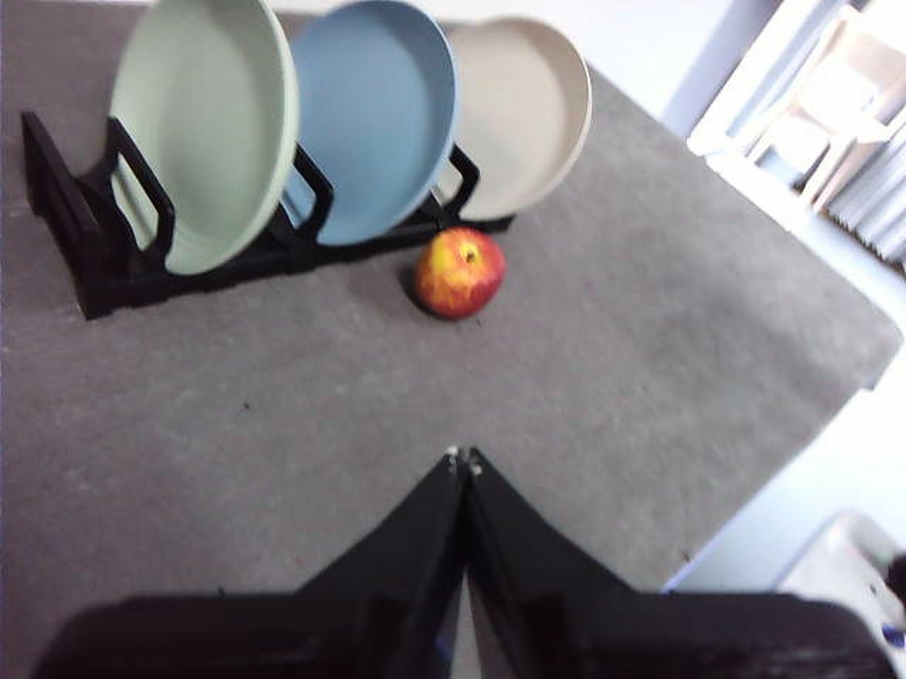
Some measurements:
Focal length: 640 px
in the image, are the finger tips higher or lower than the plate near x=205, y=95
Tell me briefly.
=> The finger tips are lower in the image.
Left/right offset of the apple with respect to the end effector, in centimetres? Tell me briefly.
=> 0.2 cm to the left.
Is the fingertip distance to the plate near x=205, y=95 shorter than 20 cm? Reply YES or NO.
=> NO
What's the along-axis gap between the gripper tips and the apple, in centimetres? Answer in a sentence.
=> The apple is 38.4 cm ahead.
